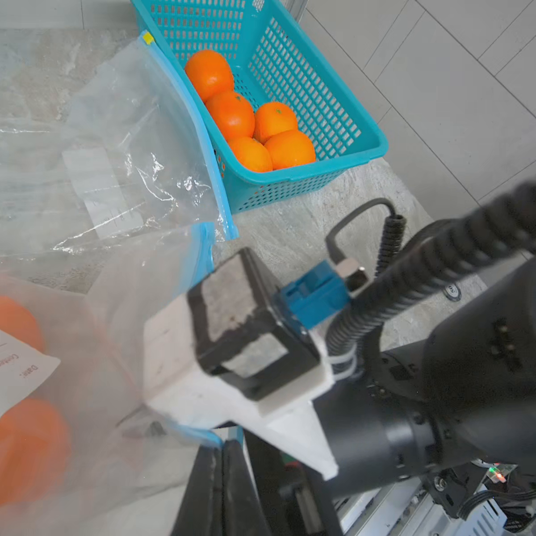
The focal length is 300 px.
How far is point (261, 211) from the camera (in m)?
0.422
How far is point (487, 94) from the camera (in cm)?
48.0
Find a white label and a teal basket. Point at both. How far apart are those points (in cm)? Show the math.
White label: pixel (88, 166), depth ≈ 36.2 cm
Teal basket: pixel (282, 71), depth ≈ 50.0 cm
Gap in the image plane ≈ 32.5 cm
Depth gap = 50.0 - 36.2 = 13.8 cm
Straight-line distance = sqrt(gap in the image plane^2 + depth gap^2) = sqrt(32.5^2 + 13.8^2) = 35.3 cm
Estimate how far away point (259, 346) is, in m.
0.076
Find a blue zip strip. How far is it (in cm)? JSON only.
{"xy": [213, 162], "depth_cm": 30.0}
